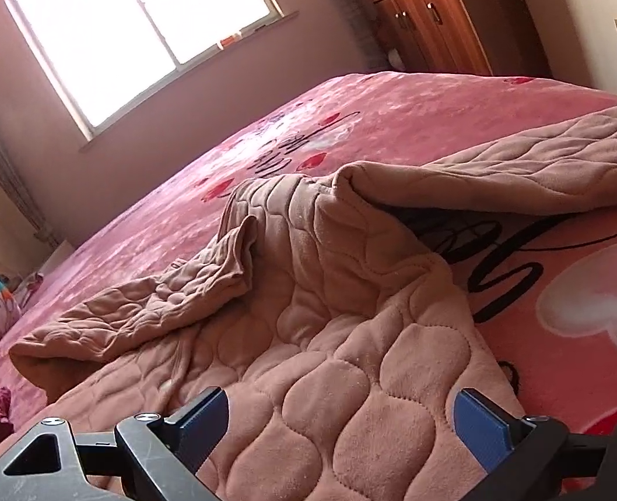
Question: Work out how far the point at <24, 309> is from the camera's viewpoint.
Answer: 1.23 m

Question: is the point at <159, 239> more distant from the lens than the point at <109, 68>
(yes/no)
Answer: no

Question: Please compare the point at <75, 187> and the point at <216, 322> and say which is nearer to the camera.
Answer: the point at <216, 322>

Question: Of the point at <315, 318> and the point at <565, 29>, is the latter farther from the camera? (yes/no)
Answer: yes

Question: How far do you reckon the point at <109, 68> is from the point at <159, 239>?
Answer: 1.97 m

